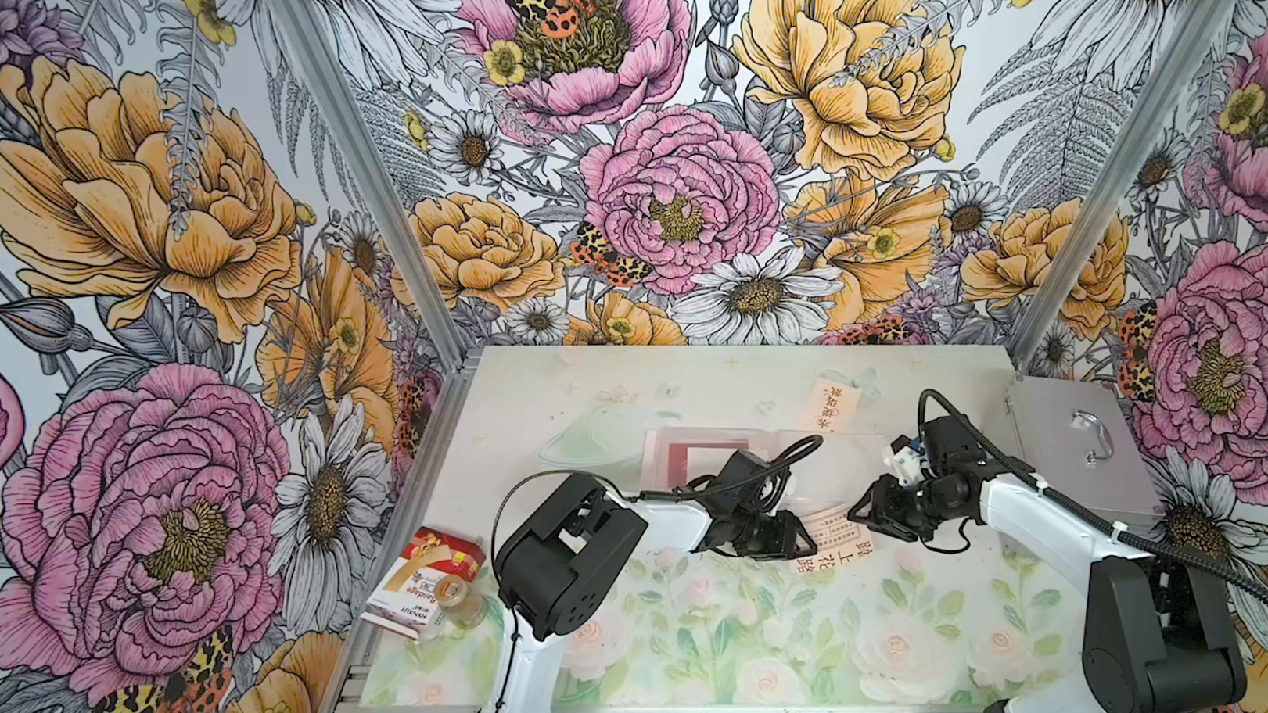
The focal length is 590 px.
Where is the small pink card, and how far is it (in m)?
(830, 406), 1.155 m
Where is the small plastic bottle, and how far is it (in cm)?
(456, 603), 80.8 cm
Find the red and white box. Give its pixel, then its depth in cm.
(404, 601), 85.5 cm
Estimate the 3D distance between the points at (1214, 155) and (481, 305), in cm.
121.5
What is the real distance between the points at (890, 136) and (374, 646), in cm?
110.3
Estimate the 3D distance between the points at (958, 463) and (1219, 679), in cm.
29.6
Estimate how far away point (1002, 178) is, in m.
0.991
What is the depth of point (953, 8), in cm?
80.5
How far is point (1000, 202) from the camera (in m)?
1.026
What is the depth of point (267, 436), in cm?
75.0
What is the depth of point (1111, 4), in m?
0.802
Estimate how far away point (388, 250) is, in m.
1.033
